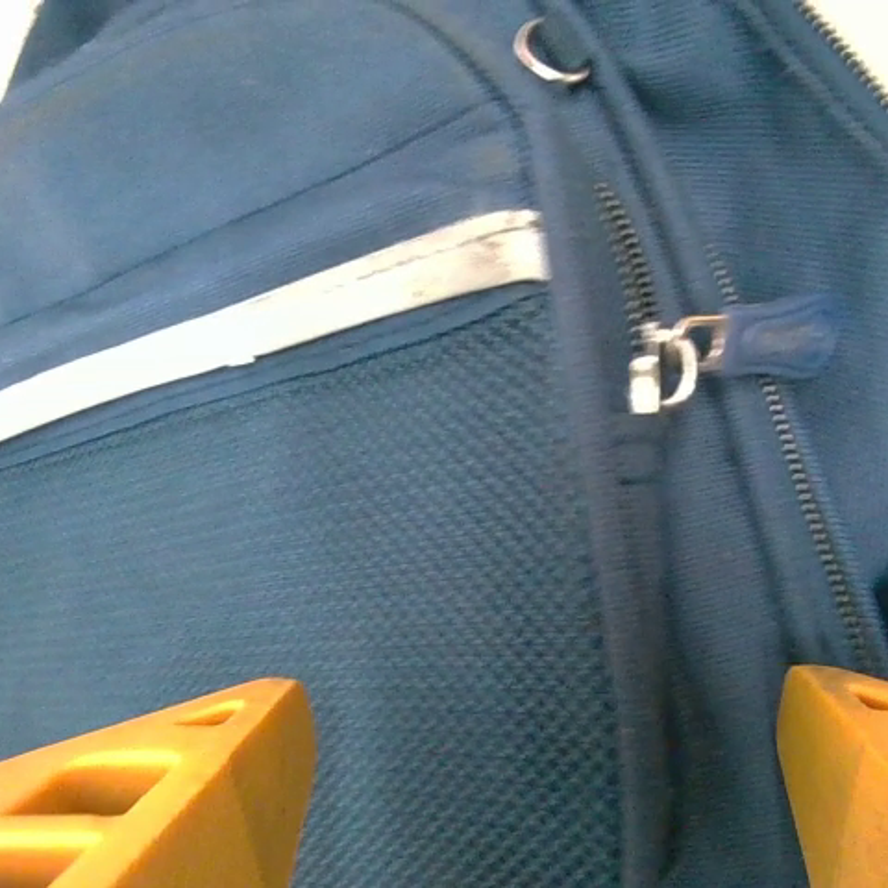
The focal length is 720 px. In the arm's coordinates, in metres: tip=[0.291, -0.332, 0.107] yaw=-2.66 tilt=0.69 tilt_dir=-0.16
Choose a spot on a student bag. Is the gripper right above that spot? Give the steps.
Student bag: pixel (393, 555)
Going straight down, the gripper lands at: (575, 678)
Offset right in the image: about -0.031 m
Offset up in the image: about 0.014 m
Image right, in the arm's axes = (cos(yaw), sin(yaw)) = (cos(-2.66), sin(-2.66)) = (-0.886, -0.463)
Image up, in the arm's axes = (-sin(yaw), cos(yaw)) = (0.463, -0.886)
Move = offset right * image right + offset up * image up = -0.031 * (-0.886, -0.463) + 0.014 * (0.463, -0.886) = (0.034, 0.002) m
New position = tip + move = (0.291, -0.332) + (0.034, 0.002) = (0.325, -0.330) m
Length of the move = sqrt(0.034^2 + 0.002^2) = 0.034 m
Lined up (within 0.02 m)? 0.034 >= 0.02, so no
